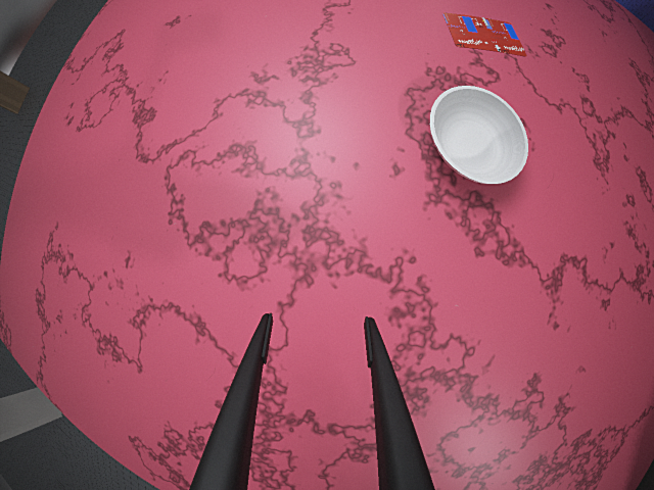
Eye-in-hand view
- need to line the fingers up with the spot at pixel (576, 328), which way, left or right?
- Right
- How far does the card sit from the gripper fingertips, in cm? Round it.
- 31 cm
- Which side would I find the bowl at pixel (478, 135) on relative to my fingers, left or right?
- Right
- is the spot at pixel (43, 332) left of the jaws
Yes or no?
- Yes
- Identify whether the spot at pixel (31, 250) is left or right of the gripper in the image.
- Left
- Project the fingertip-to-bowl vector onto the approach axis: how long is it, in cm? Round it.
- 12 cm
- In the direction the gripper is pointing, how far off is the spot at pixel (31, 250), in cm? Round it.
- 10 cm
